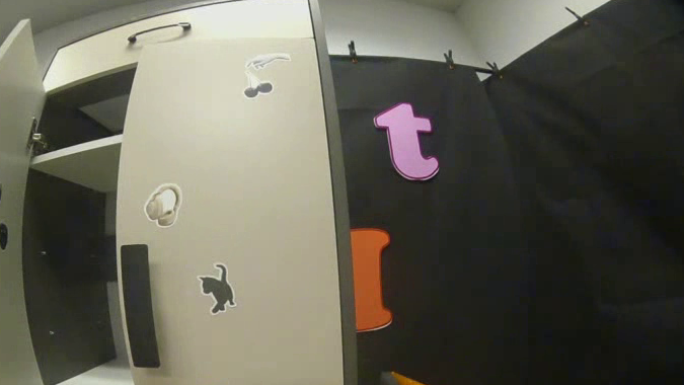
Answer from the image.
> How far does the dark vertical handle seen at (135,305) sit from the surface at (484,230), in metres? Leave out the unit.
0.905
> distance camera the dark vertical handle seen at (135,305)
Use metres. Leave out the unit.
0.290
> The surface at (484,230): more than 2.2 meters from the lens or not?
no
